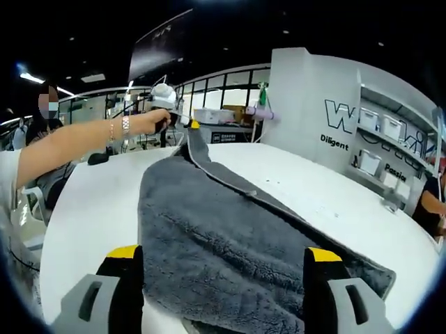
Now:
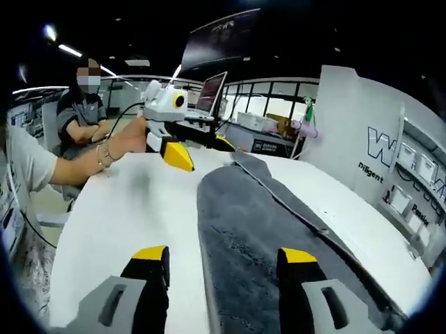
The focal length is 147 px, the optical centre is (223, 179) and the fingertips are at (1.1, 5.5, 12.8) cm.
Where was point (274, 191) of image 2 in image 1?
[210, 170]
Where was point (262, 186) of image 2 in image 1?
[198, 169]
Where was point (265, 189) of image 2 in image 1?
[201, 170]
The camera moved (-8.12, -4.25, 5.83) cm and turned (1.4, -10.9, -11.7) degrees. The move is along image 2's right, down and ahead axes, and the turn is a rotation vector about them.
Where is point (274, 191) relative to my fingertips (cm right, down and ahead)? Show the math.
In image 1: (210, 170)
Lens distortion: too large to triangulate
Depth ≈ 34.6 cm
Right of the camera ≈ 12.6 cm
Down from the camera ≈ 3.1 cm
Offset = (right, down, depth) − fingertips = (12.6, 3.1, 34.6) − (1.1, 5.5, 12.8) = (11.5, -2.4, 21.8) cm
Would closing now pinch that exact spot? no
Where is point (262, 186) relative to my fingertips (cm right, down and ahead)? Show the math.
In image 1: (198, 169)
Lens distortion: small
Corrected for the turn = (198, 169) rotated by (-1.4, 10.9, 11.7) degrees = (228, 171)
Disparity in x = 228 − 262 = -34 px
Pixels from centre = 228 − 223 = 5 px
Depth = (focal length × move right − pixels from centre × move ahead) ÷ disparity = (147 × (-8.12) − 5 × 5.83) ÷ (-34) = (-1193.64 − 29.15) ÷ (-34) = -1222.79 ÷ (-34) = 36.0 cm
Right of the camera ≈ 9.7 cm
Down from the camera ≈ 1.9 cm
Offset = (right, down, depth) − fingertips = (9.7, 1.9, 36.0) − (1.1, 5.5, 12.8) = (8.6, -3.6, 23.2) cm
Would closing now pinch that exact spot? no
